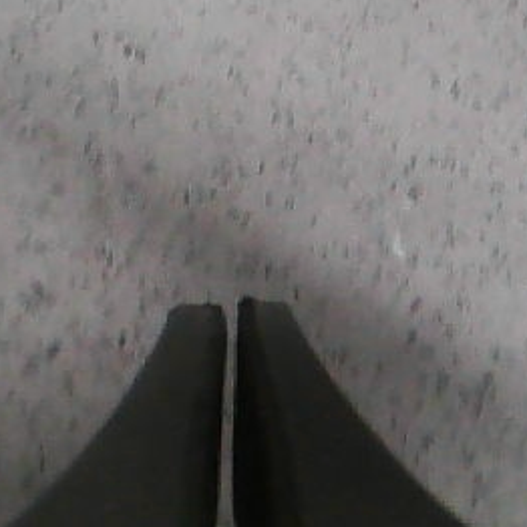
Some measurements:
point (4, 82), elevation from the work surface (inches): 0.0
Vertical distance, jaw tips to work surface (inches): 3.8
